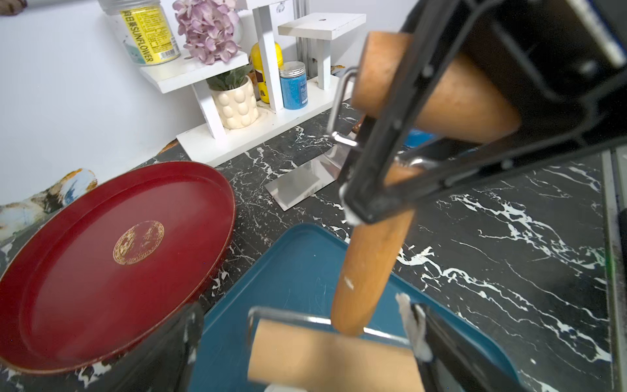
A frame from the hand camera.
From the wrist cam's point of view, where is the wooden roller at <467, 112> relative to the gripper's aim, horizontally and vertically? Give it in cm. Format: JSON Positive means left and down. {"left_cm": -5.2, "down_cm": -7.7}
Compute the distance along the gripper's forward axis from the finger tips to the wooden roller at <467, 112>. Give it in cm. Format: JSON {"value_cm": 1.2}
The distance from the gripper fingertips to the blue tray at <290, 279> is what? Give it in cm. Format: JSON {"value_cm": 18.4}
